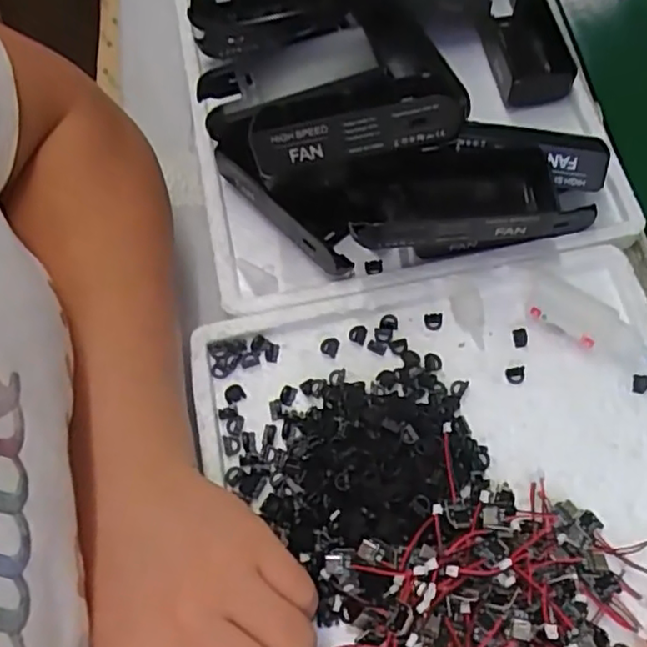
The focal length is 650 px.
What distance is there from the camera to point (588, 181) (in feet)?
1.20

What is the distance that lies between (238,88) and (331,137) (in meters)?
0.09

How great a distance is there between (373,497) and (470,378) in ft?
0.28

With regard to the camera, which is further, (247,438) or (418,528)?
(247,438)

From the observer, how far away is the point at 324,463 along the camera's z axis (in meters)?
0.33

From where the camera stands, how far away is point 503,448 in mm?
330

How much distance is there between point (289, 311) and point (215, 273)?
50 millimetres

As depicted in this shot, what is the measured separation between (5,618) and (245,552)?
8.6 centimetres

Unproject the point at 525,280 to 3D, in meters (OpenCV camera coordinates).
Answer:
(0.116, -0.025, 0.364)

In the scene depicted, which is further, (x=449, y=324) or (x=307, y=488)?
(x=449, y=324)

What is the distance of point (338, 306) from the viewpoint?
0.37m

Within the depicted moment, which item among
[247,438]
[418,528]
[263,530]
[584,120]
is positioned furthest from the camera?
[584,120]

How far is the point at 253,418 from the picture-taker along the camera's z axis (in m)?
0.35

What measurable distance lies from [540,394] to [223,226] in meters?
0.21

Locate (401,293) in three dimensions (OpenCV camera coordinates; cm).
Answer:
(4.4, -1.7, 36.6)

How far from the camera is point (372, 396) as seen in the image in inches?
13.53

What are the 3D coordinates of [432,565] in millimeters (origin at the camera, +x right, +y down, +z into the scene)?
(49, 109, 288)

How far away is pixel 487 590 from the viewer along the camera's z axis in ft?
0.93

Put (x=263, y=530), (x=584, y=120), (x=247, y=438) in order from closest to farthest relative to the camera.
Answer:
(x=263, y=530) < (x=247, y=438) < (x=584, y=120)

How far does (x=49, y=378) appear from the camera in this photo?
25.7 cm

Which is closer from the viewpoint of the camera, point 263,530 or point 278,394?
point 263,530

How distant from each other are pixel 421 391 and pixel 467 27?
0.819 feet

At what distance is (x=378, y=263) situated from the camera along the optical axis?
0.37 m
